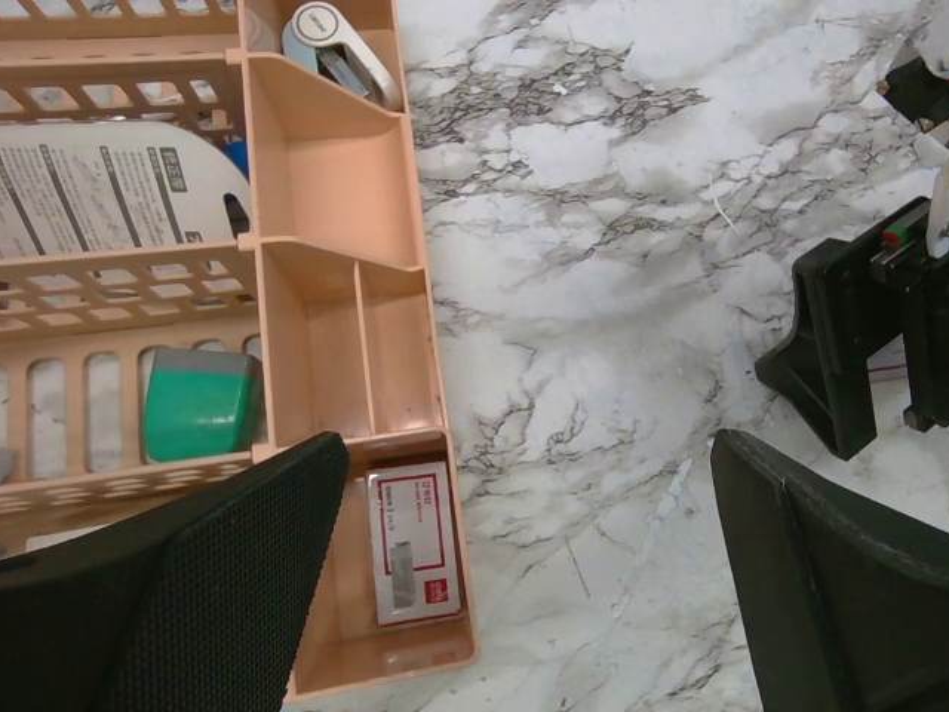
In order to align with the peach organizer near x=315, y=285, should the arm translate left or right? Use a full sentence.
The peach organizer near x=315, y=285 lies to the gripper's left.
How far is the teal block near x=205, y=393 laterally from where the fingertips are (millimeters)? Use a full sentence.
For the fingers to line up with the teal block near x=205, y=393, the hand should shift 148 millimetres to the left.
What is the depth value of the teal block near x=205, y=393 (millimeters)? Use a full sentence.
The depth at the teal block near x=205, y=393 is 282 millimetres.
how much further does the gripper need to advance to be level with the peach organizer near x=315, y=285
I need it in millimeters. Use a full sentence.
In the gripper's forward direction, the gap from the tips to the peach organizer near x=315, y=285 measures 130 millimetres.
